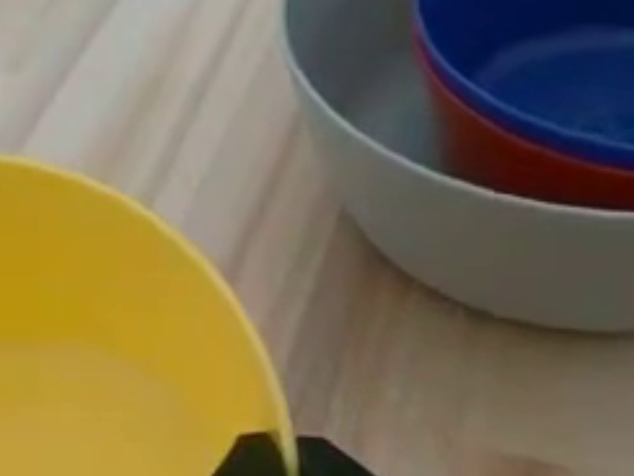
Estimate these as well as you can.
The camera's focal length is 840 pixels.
Query: Please tell me the depth of the red bowl located at (593, 169) as seen from the camera. Answer in cm.
Result: I'd say 18.4 centimetres.
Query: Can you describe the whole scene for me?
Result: A yellow bowl sits at the lower left of a pale wood-grain surface, and a grey bowl at the upper right holds a red bowl with a blue one nested inside it. Dark tips, likely the gripper's, show at the bottom edge by the yellow bowl's rim. The image is a little blurry.
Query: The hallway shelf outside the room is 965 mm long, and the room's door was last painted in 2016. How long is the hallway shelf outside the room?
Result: The hallway shelf is 965 mm long.
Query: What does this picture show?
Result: It shows a close view of a yellow bowl and a grey bowl on a light wooden surface, with red and blue bowls nested inside the grey one.
